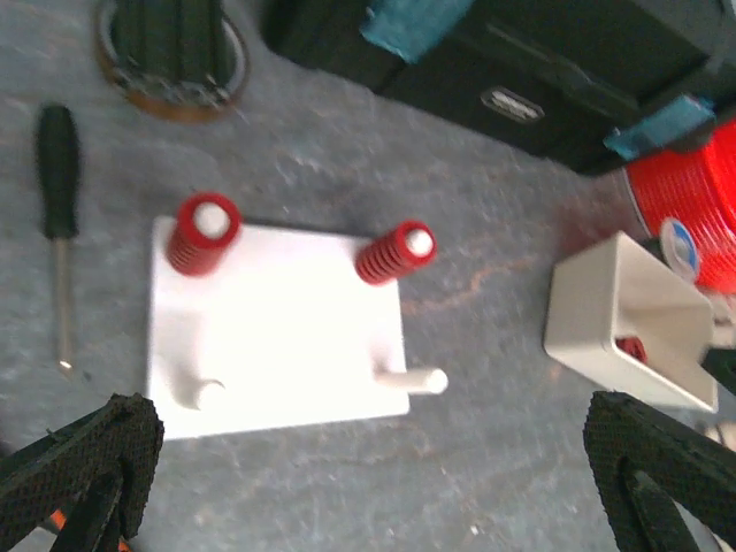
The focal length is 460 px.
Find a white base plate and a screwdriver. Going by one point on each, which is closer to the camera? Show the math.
White base plate: pixel (284, 324), depth ≈ 27.3 cm
Screwdriver: pixel (58, 143), depth ≈ 22.7 cm
Compare the depths: 22.7 < 27.3
Answer: screwdriver
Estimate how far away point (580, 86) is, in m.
0.344
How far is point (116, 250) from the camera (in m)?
0.246
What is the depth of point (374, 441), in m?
0.304
